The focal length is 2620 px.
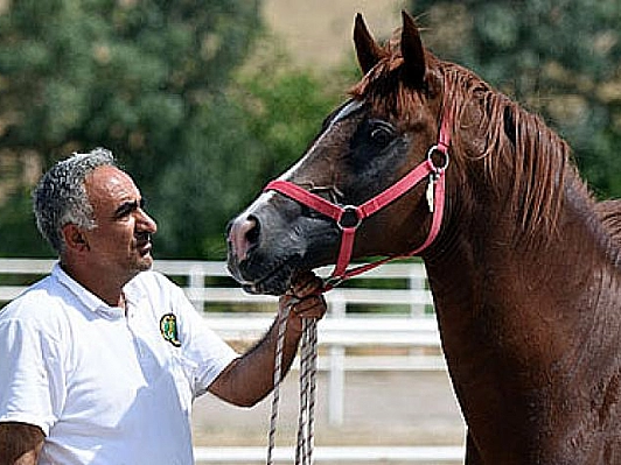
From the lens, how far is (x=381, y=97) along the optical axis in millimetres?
6569

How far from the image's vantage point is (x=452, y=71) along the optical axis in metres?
6.67

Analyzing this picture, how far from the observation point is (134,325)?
7204 mm

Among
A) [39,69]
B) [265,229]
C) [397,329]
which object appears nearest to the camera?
[265,229]

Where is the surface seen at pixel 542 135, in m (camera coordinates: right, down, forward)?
(0.59, -0.25, 6.69)

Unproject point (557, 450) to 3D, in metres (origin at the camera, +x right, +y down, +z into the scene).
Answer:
(0.61, 0.54, 6.50)

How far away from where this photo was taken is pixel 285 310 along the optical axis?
7141 mm

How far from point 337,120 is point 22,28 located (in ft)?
133

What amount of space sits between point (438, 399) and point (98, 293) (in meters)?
19.4

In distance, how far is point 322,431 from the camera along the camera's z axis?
60.7ft

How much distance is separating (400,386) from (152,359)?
22.0 m

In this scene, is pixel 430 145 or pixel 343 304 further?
pixel 343 304

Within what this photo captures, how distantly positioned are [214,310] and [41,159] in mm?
13277

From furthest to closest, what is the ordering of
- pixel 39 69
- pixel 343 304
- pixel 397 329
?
pixel 39 69 > pixel 343 304 > pixel 397 329

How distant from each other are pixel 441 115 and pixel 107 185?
98cm

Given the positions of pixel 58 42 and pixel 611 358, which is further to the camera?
pixel 58 42

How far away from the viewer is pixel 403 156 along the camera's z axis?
655cm

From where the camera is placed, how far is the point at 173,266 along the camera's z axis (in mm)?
33856

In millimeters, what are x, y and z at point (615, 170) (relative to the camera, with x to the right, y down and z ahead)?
(5269, -1068, 45246)

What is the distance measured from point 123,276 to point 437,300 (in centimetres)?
88

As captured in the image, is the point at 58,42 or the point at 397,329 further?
the point at 58,42

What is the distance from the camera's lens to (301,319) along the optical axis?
23.6 ft

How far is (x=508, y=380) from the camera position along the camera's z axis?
6620 millimetres
